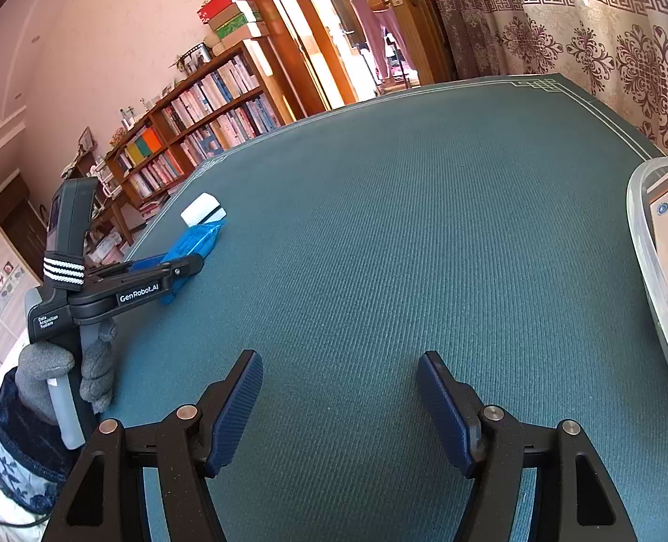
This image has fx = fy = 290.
Of the spot at (276, 354) and the spot at (306, 416), the more remote from the camera is the spot at (276, 354).
The z-distance from the camera to the spot at (295, 446) is 117 millimetres.
The z-distance from the camera to the spot at (262, 112) is 1296 millimetres.
In the real scene, the spot at (262, 112) and the spot at (306, 416) are separated by 1508 millimetres, point to point.
The spot at (295, 446) and the spot at (353, 504) are 40 millimetres apart.
The distance from the camera to the spot at (355, 431) is 113 millimetres.
Out of the spot at (353, 504) and the spot at (325, 87), closest to the camera is the spot at (353, 504).
